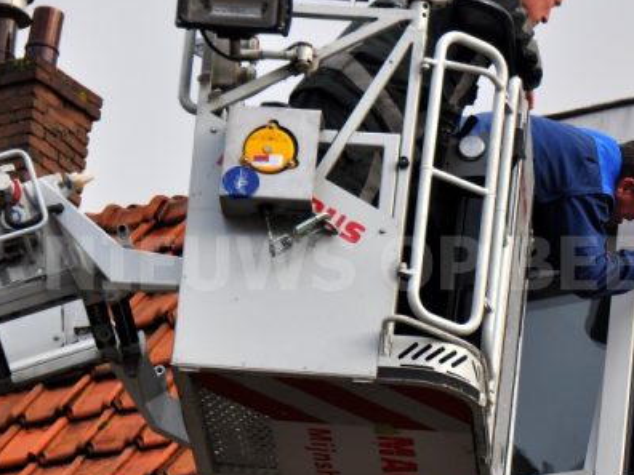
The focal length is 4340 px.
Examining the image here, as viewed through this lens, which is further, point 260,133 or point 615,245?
point 615,245

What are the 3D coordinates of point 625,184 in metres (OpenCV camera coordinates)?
(1.06, -0.18, 14.94)

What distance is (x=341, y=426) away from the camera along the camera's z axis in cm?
1315

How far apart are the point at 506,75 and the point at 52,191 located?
59.7 inches

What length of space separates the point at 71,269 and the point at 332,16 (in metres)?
1.21

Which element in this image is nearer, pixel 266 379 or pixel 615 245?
pixel 266 379

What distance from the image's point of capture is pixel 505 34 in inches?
542

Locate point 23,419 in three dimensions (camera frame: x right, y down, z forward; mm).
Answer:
(-1172, 728, 17334)

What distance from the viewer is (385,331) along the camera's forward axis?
12.5 metres

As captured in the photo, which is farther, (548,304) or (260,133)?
(548,304)

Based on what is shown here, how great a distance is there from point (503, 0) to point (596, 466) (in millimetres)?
1597

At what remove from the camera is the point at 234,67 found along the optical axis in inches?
521

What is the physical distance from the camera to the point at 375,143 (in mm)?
13004

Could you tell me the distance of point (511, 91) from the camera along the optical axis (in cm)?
1341

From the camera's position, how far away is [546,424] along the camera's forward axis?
15056mm

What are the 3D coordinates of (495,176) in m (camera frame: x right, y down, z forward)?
(0.53, -0.18, 12.99)

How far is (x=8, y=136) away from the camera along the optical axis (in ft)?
75.2

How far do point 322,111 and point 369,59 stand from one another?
0.30 metres

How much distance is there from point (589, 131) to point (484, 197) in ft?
7.25

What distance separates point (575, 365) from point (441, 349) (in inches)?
110

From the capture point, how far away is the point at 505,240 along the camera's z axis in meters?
13.4
